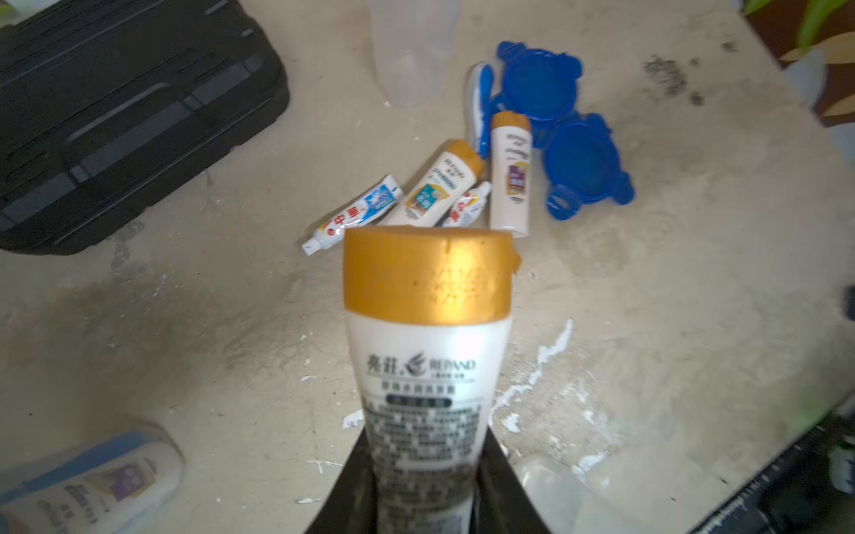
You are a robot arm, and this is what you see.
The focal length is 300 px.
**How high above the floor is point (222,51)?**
6.7 cm.

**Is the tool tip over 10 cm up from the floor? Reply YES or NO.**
YES.

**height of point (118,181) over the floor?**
4.8 cm.

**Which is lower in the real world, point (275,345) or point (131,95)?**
Point (275,345).

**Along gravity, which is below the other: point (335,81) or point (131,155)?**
Point (335,81).

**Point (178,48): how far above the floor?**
6.8 cm.

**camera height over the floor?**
28.1 cm.

